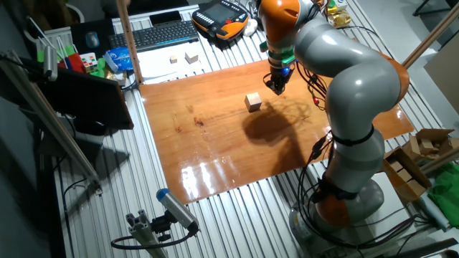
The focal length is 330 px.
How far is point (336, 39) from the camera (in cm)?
86.4
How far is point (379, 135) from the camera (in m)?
0.85
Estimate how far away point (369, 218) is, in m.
0.97
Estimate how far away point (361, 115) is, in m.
0.77
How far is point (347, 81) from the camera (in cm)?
76.6
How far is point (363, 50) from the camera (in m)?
0.84
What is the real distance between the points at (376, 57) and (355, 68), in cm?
7.0
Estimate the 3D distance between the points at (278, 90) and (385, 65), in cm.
56.5
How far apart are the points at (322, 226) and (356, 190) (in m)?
0.17
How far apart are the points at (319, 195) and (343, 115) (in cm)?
30.5
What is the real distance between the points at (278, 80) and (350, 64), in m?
0.42
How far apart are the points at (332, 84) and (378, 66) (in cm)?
11.3
